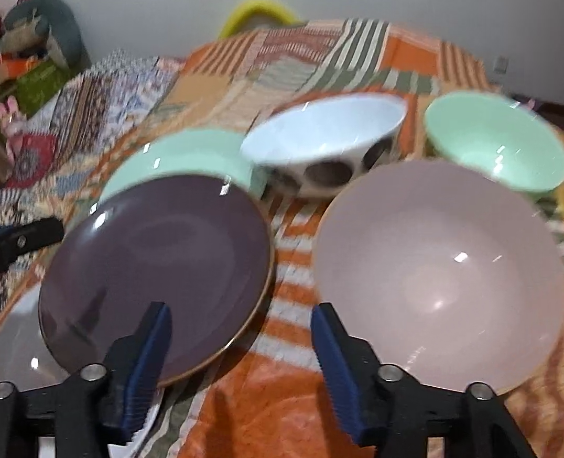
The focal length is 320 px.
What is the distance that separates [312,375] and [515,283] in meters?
0.14

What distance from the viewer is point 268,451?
0.504 ft

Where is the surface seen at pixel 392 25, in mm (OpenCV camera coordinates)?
(277, -472, 623)

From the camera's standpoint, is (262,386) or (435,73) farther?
(435,73)

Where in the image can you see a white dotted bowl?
[326,146]

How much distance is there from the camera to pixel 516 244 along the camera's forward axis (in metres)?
0.17

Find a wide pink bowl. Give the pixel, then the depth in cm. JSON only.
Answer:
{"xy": [441, 272], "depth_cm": 20.1}

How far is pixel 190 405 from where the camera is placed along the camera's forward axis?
175 mm

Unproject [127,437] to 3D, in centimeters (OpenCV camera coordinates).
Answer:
(-3.4, 4.8, 5.6)

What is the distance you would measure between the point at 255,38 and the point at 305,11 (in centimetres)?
78.5

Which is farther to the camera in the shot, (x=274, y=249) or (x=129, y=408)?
(x=274, y=249)

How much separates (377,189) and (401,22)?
4.852 ft

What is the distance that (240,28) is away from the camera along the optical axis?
1278 mm

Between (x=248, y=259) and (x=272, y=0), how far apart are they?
1.43m

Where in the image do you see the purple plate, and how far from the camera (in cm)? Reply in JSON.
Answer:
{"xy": [160, 272], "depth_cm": 23.5}

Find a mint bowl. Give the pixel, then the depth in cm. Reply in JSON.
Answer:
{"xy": [494, 141], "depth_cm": 26.8}

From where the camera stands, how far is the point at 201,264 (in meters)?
0.23

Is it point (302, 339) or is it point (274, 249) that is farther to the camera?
point (274, 249)

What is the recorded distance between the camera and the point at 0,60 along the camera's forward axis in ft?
3.10

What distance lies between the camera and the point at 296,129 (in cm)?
31.4

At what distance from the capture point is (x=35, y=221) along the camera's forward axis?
15.6 cm
